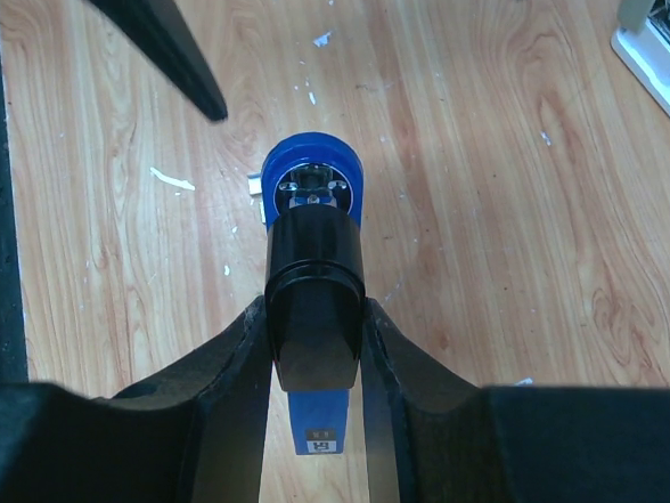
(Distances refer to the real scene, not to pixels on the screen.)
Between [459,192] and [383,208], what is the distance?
49mm

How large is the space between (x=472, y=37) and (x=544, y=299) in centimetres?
17.7

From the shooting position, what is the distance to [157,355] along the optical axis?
0.28 m

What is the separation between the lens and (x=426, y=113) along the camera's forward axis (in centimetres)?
28.7

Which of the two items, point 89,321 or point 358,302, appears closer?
point 358,302

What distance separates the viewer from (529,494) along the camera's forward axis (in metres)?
0.03

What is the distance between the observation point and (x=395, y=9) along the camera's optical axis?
0.978 feet

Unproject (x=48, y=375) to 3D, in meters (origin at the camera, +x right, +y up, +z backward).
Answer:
(-0.182, -0.079, -0.280)

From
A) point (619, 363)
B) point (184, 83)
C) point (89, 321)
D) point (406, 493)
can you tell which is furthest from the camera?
point (89, 321)

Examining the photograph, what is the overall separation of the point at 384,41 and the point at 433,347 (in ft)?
0.66

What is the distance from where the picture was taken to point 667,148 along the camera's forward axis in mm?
273

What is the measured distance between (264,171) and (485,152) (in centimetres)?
17.8

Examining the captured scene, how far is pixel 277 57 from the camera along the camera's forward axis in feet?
0.98

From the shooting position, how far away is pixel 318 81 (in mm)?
295

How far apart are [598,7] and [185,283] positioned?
0.33m

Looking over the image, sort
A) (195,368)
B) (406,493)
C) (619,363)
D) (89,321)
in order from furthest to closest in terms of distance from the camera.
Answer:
1. (89,321)
2. (619,363)
3. (195,368)
4. (406,493)

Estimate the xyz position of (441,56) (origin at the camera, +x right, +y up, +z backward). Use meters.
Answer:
(0.071, 0.129, -0.291)

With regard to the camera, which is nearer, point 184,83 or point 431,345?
point 184,83

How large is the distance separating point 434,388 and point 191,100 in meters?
0.09

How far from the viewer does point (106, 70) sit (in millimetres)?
306

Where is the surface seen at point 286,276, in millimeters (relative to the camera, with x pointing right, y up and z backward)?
(-12, -6, -112)

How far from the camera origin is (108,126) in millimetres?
301

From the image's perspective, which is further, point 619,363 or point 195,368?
point 619,363
